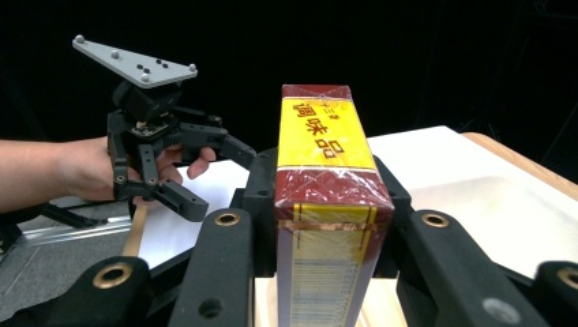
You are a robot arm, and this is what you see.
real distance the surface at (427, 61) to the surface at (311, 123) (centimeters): 122
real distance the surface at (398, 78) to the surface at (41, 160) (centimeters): 112
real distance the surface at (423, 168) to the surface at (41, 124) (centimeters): 113
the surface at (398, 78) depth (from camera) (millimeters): 1135
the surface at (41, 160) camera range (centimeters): 29
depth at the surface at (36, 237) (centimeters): 118
